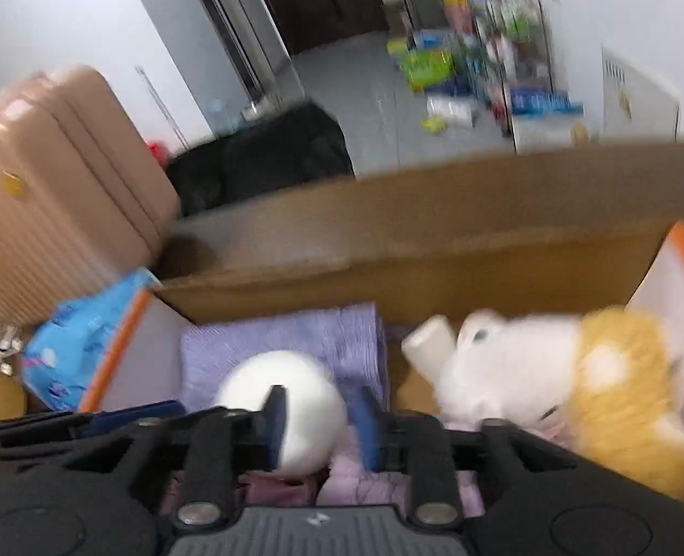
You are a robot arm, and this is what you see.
Measure the straight-line distance from pixel (264,138) to the point at (84,337). (Unit: inches) No need to be exact. -> The Euclidean distance from pixel (264,138) to the point at (84,337) measures 31 inches.
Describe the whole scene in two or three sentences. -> A black gripper reaches over an open cardboard box holding folded purple cloth, a round white object and a white and yellow plush toy. A ribbed pinkish-beige suitcase and a blue package are to the left of the box. Behind it are a black bag and a grey floor with a cluttered rack of colourful items.
What's the distance to pixel (318,83) from the camera position, in inches? No need to be exact. -> Along the camera's viewing axis, pixel (318,83) is 124 inches out.
What distance is the pink suitcase at (47,191) from the camera at, in inches? No need to be exact. -> The camera is separated from the pink suitcase at (47,191) by 10 inches.
How far back from the lens is the point at (84,337), in inches? No need to be exact. -> The picture puts the point at (84,337) at a depth of 10 inches.
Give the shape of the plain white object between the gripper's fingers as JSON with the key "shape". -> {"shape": "round"}
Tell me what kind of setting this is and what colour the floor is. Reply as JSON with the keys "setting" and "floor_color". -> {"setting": "indoor room", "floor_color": "grey"}
